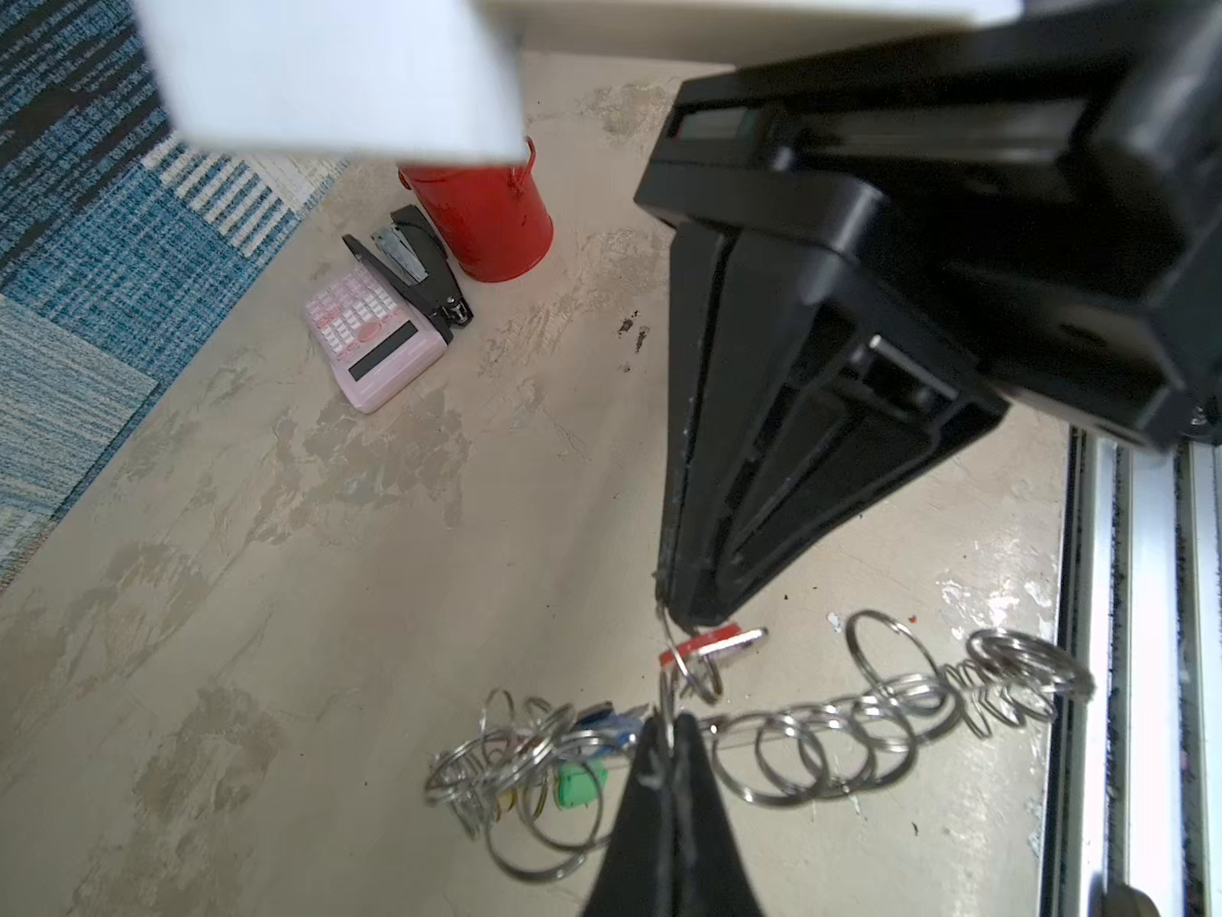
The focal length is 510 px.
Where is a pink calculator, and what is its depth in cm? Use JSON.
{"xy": [378, 338], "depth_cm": 42.6}
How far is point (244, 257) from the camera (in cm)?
52.7
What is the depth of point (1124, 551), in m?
0.289
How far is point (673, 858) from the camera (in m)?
0.064
